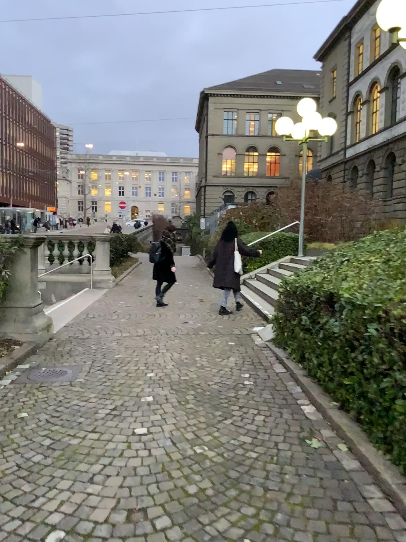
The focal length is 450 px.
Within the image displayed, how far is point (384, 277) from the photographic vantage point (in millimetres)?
3570

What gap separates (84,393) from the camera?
13.1 ft

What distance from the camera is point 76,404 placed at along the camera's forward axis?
3766mm

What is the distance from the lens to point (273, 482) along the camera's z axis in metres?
2.61

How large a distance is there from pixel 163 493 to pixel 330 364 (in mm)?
1877

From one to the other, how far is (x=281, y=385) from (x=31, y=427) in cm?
220

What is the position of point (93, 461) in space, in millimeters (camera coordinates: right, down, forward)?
(-693, 1246, 2842)

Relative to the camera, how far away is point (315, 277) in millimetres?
4746

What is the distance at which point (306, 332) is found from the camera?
4551mm

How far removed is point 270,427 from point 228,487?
0.84 m

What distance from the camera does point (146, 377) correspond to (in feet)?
14.5

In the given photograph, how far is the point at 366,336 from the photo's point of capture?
10.5ft

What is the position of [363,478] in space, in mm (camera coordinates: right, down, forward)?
(946, 1249, 2621)

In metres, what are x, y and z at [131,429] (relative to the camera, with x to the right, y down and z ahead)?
(-0.52, 1.20, 3.28)

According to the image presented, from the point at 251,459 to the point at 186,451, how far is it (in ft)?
1.44

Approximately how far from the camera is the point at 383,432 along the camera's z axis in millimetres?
2846

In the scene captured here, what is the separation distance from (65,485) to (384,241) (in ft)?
12.7
